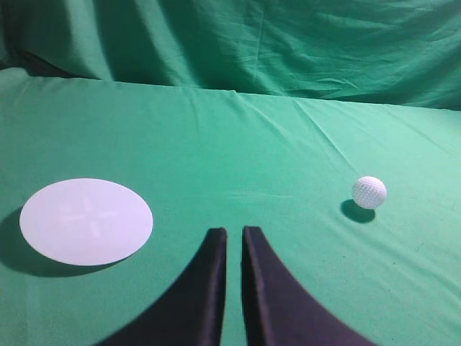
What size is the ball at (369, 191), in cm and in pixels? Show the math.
Real size ≈ 4.0 cm
Endpoints: (369, 176), (369, 209)
Apparent size = 209 - 176 = 33 px
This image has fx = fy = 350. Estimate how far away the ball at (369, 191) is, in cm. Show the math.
Depth = focal length * real size / apparent size = 350 * 4.0 / 33 = 42.4 cm
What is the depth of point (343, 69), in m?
0.780
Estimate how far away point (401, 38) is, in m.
0.767
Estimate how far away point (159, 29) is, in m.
0.667
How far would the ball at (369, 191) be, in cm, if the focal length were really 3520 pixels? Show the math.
Depth = focal length * real size / apparent size = 3520 * 4.0 / 33 = 426.7 cm
